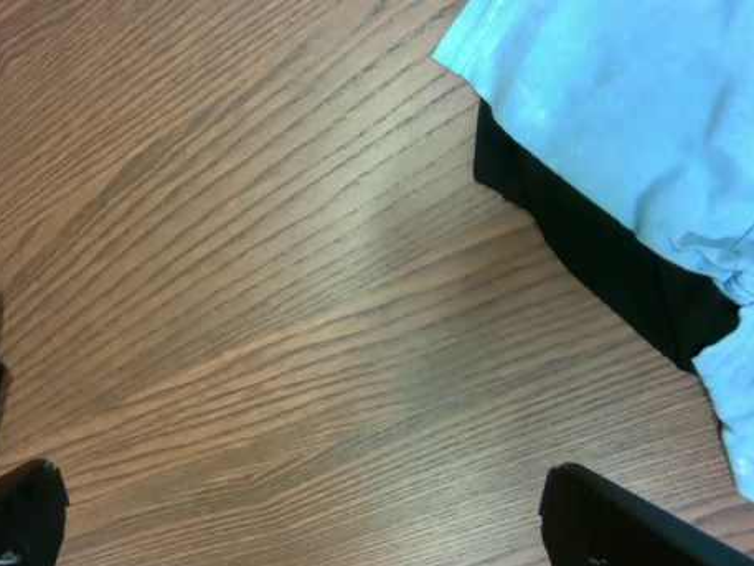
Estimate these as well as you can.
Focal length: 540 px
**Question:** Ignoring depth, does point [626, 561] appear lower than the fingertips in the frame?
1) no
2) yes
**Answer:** 2) yes

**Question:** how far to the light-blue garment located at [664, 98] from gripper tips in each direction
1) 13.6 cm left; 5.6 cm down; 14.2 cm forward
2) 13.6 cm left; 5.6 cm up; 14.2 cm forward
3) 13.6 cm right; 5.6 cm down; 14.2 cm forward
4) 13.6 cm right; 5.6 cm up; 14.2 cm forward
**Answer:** 4) 13.6 cm right; 5.6 cm up; 14.2 cm forward

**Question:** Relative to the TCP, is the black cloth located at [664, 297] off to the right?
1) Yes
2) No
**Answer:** 1) Yes

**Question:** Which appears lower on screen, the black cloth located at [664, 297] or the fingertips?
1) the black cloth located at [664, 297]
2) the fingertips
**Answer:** 2) the fingertips

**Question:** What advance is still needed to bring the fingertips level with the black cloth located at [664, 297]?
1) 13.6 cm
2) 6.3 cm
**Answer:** 1) 13.6 cm

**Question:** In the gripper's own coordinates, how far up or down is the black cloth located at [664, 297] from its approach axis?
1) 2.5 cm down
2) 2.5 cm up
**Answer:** 1) 2.5 cm down

